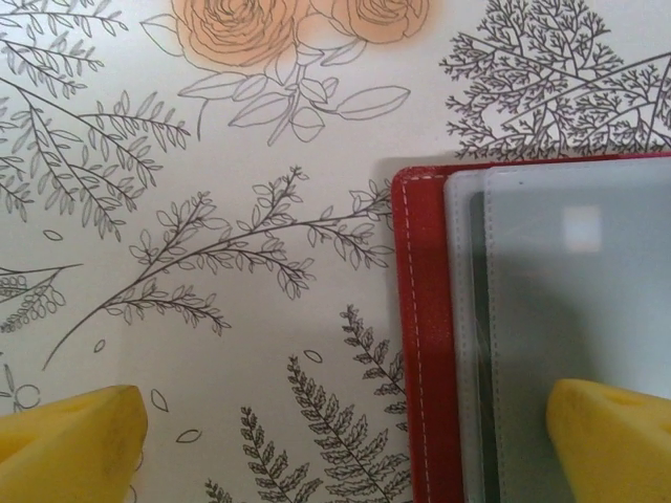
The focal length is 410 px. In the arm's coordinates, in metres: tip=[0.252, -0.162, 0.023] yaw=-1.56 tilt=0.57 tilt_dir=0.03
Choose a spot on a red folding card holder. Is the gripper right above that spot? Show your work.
Red folding card holder: at (417, 199)
Going straight down, the gripper lands at: (347, 389)
Error right in the picture ≈ 0.019 m
Error up in the picture ≈ 0.048 m
Picture right, in the arm's axes = (cos(yaw), sin(yaw)) = (cos(-1.56), sin(-1.56)) = (0.011, -1.000)
Picture up, in the arm's axes = (-sin(yaw), cos(yaw)) = (1.000, 0.011)
Move = error right × picture right + error up × picture up = 0.019 × (0.011, -1.000) + 0.048 × (1.000, 0.011) = (0.048, -0.018) m
Target = tip + move = (0.252, -0.162) + (0.048, -0.018) = (0.300, -0.180) m
Distance to move = √(0.048² + (-0.018)²) = 0.051 m
Lined up (within 0.02 m)? 0.051 ≥ 0.02, so no
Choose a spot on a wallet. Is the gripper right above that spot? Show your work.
Wallet: at (535, 266)
Going straight down, the gripper lands at: (347, 389)
Error right in the picture ≈ 0.045 m
Error up in the picture ≈ 0.031 m
Picture right, in the arm's axes = (cos(yaw), sin(yaw)) = (cos(-1.56), sin(-1.56)) = (0.011, -1.000)
Picture up, in the arm's axes = (-sin(yaw), cos(yaw)) = (1.000, 0.011)
Move = error right × picture right + error up × picture up = 0.045 × (0.011, -1.000) + 0.031 × (1.000, 0.011) = (0.031, -0.045) m
Target = tip + move = (0.252, -0.162) + (0.031, -0.045) = (0.283, -0.207) m
Distance to move = √(0.031² + (-0.045)²) = 0.055 m
Lined up (within 0.02 m)? 0.055 ≥ 0.02, so no
